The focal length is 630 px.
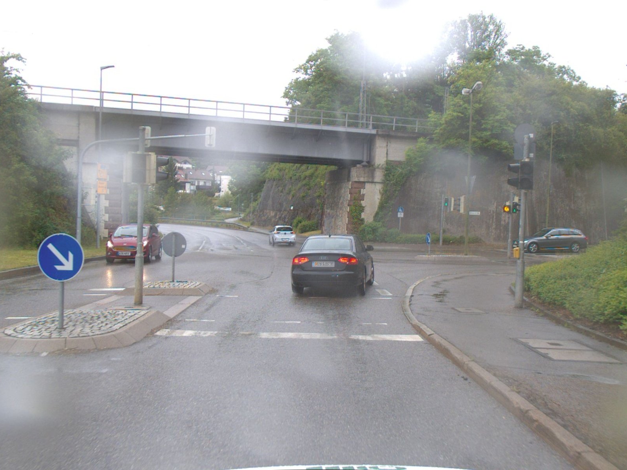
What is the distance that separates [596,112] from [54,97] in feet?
123

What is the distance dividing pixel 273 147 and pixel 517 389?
42567mm

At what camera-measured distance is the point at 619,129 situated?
46.6 m

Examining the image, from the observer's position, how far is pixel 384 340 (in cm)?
898

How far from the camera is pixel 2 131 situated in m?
32.4

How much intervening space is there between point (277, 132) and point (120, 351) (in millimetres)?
39993

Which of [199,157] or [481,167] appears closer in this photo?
[481,167]

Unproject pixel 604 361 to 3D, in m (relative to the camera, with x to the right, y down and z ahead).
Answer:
(3.42, 1.42, 7.40)

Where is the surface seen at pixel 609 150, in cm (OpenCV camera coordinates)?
(2110, -575, 4471)

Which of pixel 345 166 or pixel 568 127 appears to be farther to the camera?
pixel 345 166

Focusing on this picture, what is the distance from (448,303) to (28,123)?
30.2 metres

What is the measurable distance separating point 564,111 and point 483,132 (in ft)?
19.6

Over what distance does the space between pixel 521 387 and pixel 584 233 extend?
36715mm

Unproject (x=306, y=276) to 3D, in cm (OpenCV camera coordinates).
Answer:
(-16, 89, 1421)

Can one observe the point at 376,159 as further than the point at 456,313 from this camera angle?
Yes

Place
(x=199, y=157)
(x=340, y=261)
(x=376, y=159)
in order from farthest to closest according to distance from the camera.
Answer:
(x=199, y=157) → (x=376, y=159) → (x=340, y=261)

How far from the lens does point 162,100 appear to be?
44.2 meters

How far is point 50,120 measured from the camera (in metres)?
42.7

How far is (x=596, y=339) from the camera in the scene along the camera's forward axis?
912 centimetres

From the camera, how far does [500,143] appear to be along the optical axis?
42.7 m

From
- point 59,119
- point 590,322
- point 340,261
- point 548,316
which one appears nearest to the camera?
point 590,322

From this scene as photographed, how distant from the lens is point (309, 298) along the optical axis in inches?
558

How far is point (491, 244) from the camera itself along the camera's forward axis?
4295cm
